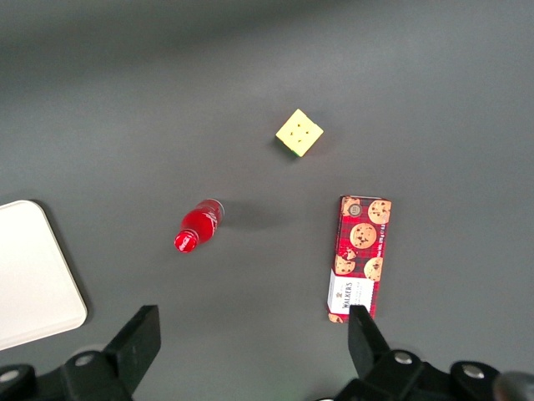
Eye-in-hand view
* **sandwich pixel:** No sandwich in view
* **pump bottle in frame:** N
